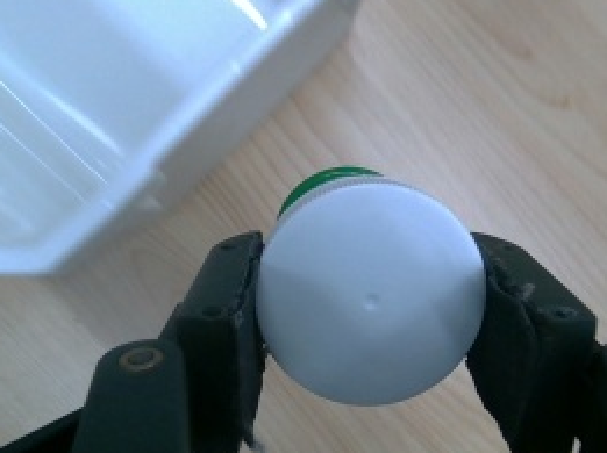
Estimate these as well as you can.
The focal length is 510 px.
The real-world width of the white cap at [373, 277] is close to 0.039 m.
